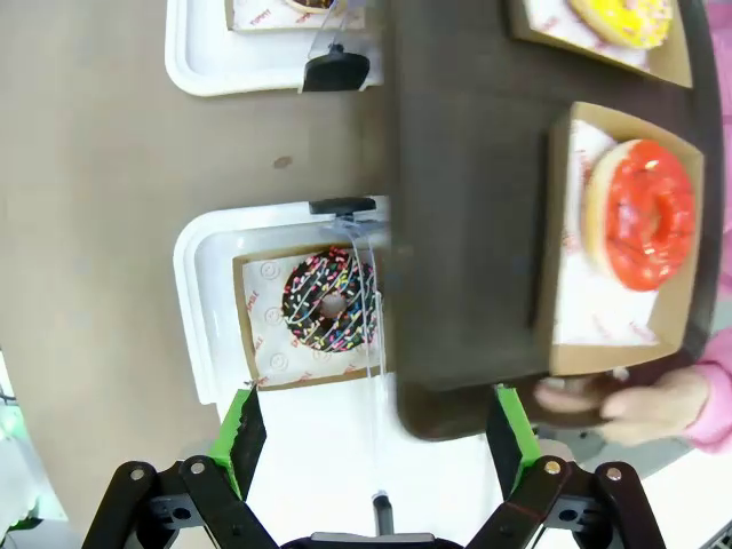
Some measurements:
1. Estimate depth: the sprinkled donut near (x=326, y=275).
Its depth is about 358 mm.
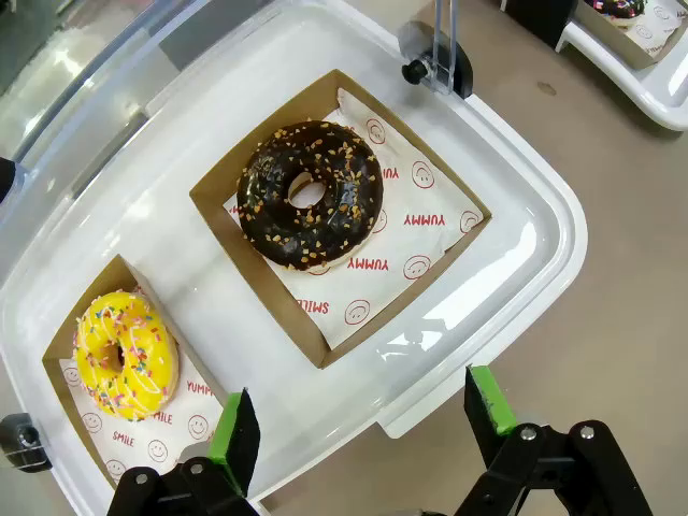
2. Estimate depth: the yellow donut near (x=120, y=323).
Its depth is about 230 mm.
